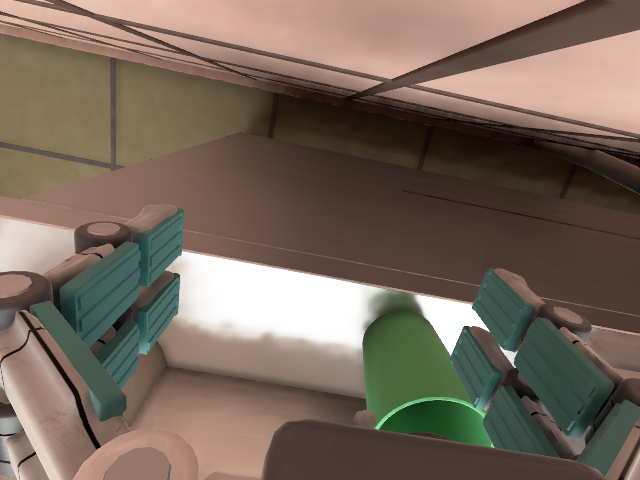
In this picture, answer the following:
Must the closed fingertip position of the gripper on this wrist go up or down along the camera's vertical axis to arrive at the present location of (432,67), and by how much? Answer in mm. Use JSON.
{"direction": "up", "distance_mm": 105}

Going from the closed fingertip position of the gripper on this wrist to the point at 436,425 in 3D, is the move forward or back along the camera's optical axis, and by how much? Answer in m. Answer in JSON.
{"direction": "forward", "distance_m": 0.082}

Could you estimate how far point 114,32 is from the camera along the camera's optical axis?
39.6 cm

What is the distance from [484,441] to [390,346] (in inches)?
2.73

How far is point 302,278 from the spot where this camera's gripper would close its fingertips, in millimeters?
109

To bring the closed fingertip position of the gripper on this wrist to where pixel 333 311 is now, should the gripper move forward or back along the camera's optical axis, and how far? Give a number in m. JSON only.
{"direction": "forward", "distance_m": 0.117}

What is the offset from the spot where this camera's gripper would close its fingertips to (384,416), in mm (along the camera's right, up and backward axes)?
(30, -69, -35)

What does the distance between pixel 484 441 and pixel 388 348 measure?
0.069 m

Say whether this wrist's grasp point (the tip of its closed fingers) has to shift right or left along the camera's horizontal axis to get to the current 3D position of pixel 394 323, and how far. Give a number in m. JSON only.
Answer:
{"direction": "right", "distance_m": 0.048}

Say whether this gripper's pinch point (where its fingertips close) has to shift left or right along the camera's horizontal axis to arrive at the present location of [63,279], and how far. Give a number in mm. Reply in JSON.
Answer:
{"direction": "left", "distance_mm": 64}

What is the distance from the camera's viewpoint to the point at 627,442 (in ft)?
0.229

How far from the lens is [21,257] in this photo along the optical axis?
0.252 metres

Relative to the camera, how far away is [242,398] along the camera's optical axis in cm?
26.5

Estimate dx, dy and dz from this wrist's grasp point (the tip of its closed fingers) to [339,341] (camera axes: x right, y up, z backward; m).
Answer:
(0.012, -0.057, -0.126)

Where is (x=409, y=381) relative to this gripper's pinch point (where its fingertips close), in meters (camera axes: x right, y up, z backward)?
(0.045, -0.055, -0.043)

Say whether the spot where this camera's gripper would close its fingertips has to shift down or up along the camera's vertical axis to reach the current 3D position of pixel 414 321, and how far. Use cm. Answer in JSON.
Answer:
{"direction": "down", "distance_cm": 3.6}

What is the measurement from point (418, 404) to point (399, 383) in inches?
2.81

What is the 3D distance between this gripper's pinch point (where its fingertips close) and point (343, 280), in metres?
0.109

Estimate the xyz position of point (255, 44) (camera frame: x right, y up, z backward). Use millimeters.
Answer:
(-44, 133, -244)

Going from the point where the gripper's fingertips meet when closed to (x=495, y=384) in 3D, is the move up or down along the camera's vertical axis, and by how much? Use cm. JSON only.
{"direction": "down", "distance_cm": 3.2}
